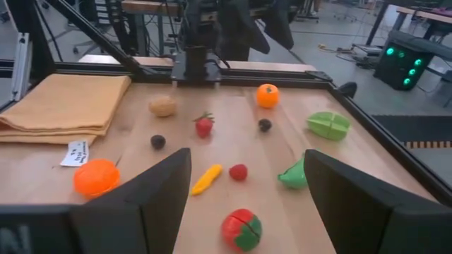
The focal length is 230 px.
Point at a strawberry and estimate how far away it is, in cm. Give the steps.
Pixel: (205, 122)
Opposite edges: (200, 116), (209, 134)
Size in pixels = sqrt((209 - 200)^2 + (134 - 116)^2) = 20 px
Physical size: about 3.6 cm
Depth = focal length * physical size / size in pixels = 230 * 3.6 / 20 = 41.4 cm
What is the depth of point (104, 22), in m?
1.70
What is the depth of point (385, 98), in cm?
262.1
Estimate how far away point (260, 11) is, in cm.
34.9
